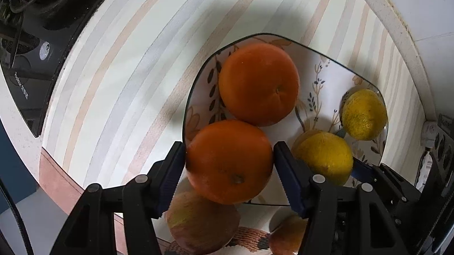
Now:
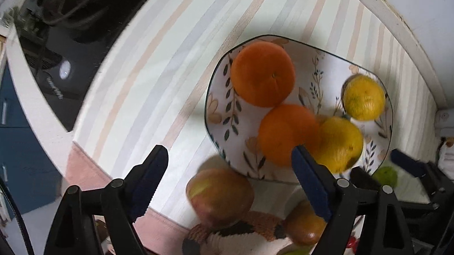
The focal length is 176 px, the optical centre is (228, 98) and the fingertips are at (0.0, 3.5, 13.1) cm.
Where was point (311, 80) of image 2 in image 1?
[310, 90]
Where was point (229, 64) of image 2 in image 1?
[215, 69]
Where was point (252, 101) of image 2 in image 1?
[244, 118]
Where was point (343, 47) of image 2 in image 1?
[346, 54]
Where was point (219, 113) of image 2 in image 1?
[200, 130]
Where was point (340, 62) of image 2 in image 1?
[342, 71]
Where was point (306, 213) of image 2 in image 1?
[292, 231]
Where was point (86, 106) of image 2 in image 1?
[51, 108]
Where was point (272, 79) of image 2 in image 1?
[276, 95]
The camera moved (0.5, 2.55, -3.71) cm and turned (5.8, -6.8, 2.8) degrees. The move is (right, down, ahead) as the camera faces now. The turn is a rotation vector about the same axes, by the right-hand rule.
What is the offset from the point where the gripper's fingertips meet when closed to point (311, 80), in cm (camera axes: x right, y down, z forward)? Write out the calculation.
Same point in image 1: (310, 90)
Lens distortion: small
With the camera's turn undone = (310, 90) rotated by (-5.8, 6.8, -2.8) degrees = (337, 103)
Parallax in x = 337 − 311 = 26 px
Pixels from centre = 337 − 228 = 109 px
Depth = (focal length × move right − pixels from centre × move ahead) ÷ parallax = (176 × 0.5 − 109 × (-3.71)) ÷ 26 = (88 − (-404.39)) ÷ 26 = 492.39 ÷ 26 = 18.9 cm
Right of the camera ≈ 9.7 cm
Down from the camera ≈ -2.1 cm
From the fingertips = (right, down, depth) − fingertips = (9.7, -2.1, 18.9) − (0.0, 3.5, 13.1) = (9.7, -5.6, 5.8) cm
Between the fingers? no
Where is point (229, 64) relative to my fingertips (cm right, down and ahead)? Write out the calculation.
Same point in image 1: (215, 69)
Lens distortion: small
With the camera's turn undone = (215, 69) rotated by (-5.8, 6.8, -2.8) degrees = (235, 87)
Parallax in y = 87 − 64 = 23 px
Pixels from centre = 87 − 98 = -11 px
Depth = (focal length × move down − pixels from centre × move ahead) ÷ parallax = (176 × 2.55 − (-11) × (-3.71)) ÷ 23 = (448.8 − 40.81) ÷ 23 = 407.99 ÷ 23 = 17.7 cm
Right of the camera = (x − centre x) × depth ÷ focal length = (229 − 228) × 17.7 ÷ 176 = 0.1 cm
Down from the camera = (y − centre y) × depth ÷ focal length = (64 − 98) × 17.7 ÷ 176 = -3.4 cm
From the fingertips = (right, down, depth) − fingertips = (0.1, -3.4, 17.7) − (0.0, 3.5, 13.1) = (0.1, -6.9, 4.6) cm
Between the fingers? no
